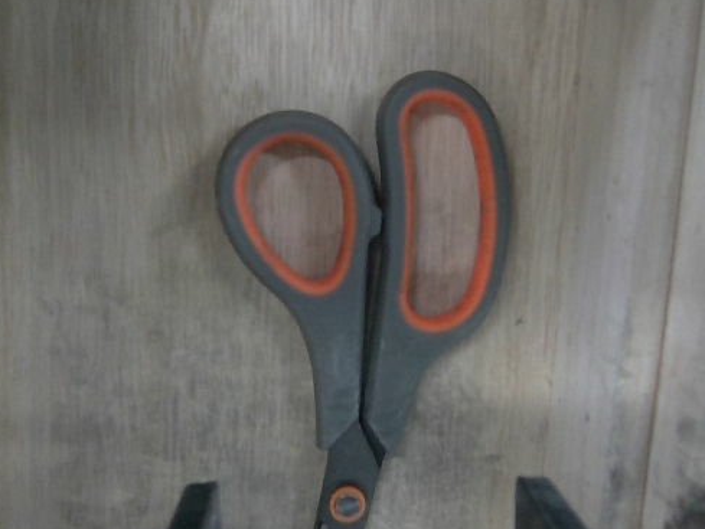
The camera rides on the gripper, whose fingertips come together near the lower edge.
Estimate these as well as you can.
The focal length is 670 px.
Exercise: find the lateral displacement from the fingertips to the handle at 407,340. No need to be exact.
right 12 mm
How far is the handle at 407,340 beyond where the jaws currently end, along the gripper axis? No need to be exact.
24 mm
